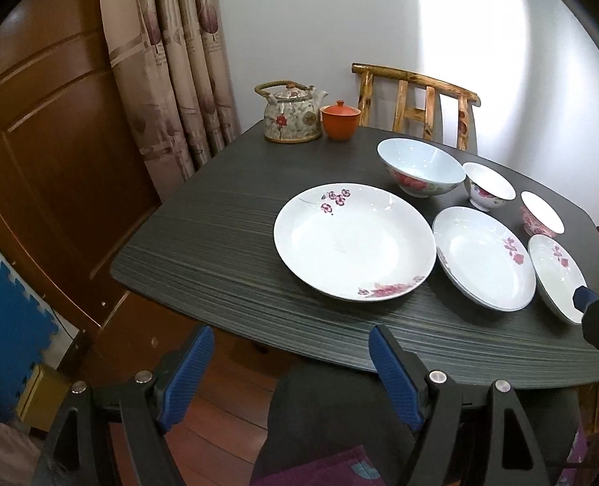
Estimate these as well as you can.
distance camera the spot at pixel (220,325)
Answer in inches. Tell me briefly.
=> 9.0in or so.
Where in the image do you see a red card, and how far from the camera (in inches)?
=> I can't spot any red card.
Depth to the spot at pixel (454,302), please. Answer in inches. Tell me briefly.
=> 9.2in.
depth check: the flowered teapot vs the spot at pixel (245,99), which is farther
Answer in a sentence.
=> My answer is the spot at pixel (245,99).
